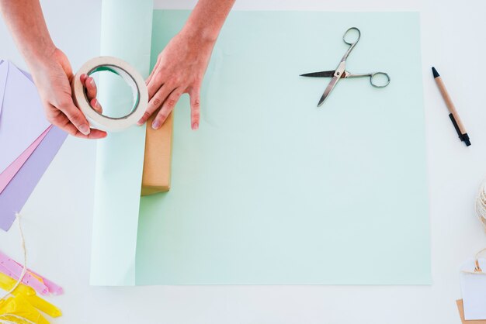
What's the actual width across the scissors? A rough figure will do. Don't use digits. Answer: Eight centimetres.
Verify: width of the brown kraft paper box > 8 centimetres? True or false? Answer: False.
Looking at the picture, what's the actual width of the white tape roll at pixel 127,77? A rough figure will do. Don't use digits. Answer: Twelve centimetres.
how far away is the black pen at pixel 452,109 from the scissors at pixel 345,73
A rough figure will do. Don't use digits. Answer: Twenty centimetres.
Check the length of the scissors. A rough figure will do. Don't use digits. Answer: Fifteen centimetres.
Need depth of the scissors from the camera. A rough figure will do. Don't use digits. Answer: One hundred twenty-six centimetres.
